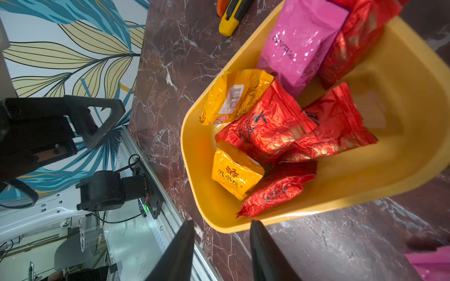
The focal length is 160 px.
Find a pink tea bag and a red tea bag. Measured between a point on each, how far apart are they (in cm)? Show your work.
Pink tea bag: at (303, 33), depth ≈ 12.0 cm
Red tea bag: at (275, 123), depth ≈ 15.5 cm
Difference across the image ≈ 6.1 cm
Depth difference = 15.5 - 12.0 = 3.5 cm
Distance = √(difference across the image² + depth difference²) = √(6.1² + 3.5²) = 7.0 cm
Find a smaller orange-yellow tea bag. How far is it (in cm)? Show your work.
Pixel: (238, 172)
Edges: (214, 154), (254, 185)
Span in pixels = √((254 - 214)² + (185 - 154)²) = 51 px
Actual span ≈ 5.3 cm
Depth = focal length · actual span / span in pixels = 160 · 5.3 / 51 = 16.6 cm
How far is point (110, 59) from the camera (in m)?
0.55
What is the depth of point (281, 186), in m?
0.15
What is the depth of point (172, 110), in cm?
39.7
